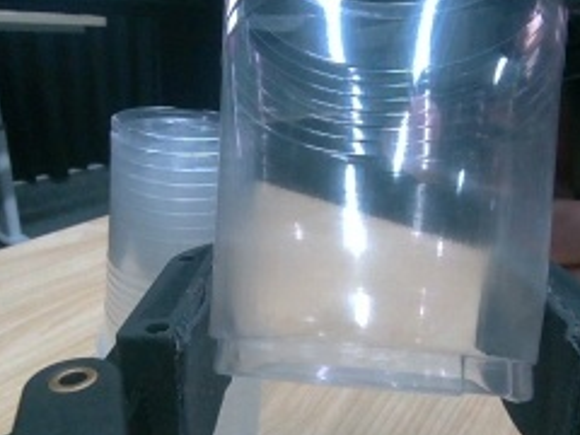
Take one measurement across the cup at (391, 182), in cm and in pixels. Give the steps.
Physical span ~ 4.9 cm
Endpoints: (220, 175), (548, 190)
Span in pixels = sqrt((548 - 220)**2 + (190 - 175)**2) = 328 px
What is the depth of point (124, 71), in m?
2.430
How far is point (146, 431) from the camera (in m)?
0.076
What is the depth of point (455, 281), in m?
0.073
